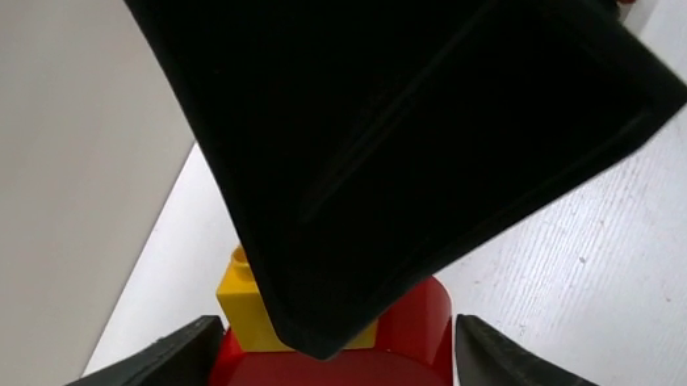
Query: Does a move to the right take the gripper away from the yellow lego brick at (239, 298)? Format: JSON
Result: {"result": true}
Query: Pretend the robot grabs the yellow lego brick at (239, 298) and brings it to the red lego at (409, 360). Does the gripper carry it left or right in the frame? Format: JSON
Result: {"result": "right"}
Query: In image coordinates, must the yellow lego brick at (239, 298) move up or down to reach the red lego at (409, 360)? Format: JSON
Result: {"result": "down"}
